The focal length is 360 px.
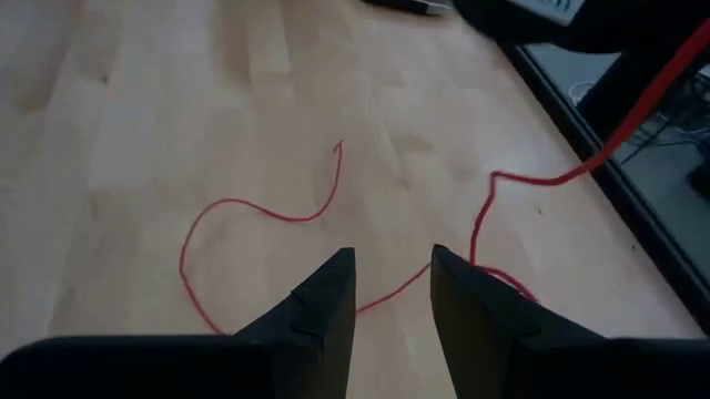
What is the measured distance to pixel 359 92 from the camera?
39.5 cm

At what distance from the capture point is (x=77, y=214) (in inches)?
10.17

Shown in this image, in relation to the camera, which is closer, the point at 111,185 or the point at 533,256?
the point at 111,185

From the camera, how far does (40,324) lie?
215 mm

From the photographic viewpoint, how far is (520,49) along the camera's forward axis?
48.1 centimetres

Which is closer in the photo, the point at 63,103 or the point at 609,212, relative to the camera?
the point at 63,103

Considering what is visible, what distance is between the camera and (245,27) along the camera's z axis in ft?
1.40

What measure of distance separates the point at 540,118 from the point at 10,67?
1.790ft

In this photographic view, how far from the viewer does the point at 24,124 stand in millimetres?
294

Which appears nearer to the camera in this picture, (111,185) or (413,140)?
(111,185)

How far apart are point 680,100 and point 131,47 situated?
2.51 metres

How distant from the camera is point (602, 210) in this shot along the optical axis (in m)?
0.36

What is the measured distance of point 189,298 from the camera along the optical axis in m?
0.24

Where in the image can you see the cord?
(656, 100)

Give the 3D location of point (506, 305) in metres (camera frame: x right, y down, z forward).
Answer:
(0.028, 0.019, 0.067)

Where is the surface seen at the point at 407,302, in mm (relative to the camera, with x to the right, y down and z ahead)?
(37, 75, 267)

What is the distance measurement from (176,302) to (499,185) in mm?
295

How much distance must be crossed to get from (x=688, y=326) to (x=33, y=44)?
0.65 metres
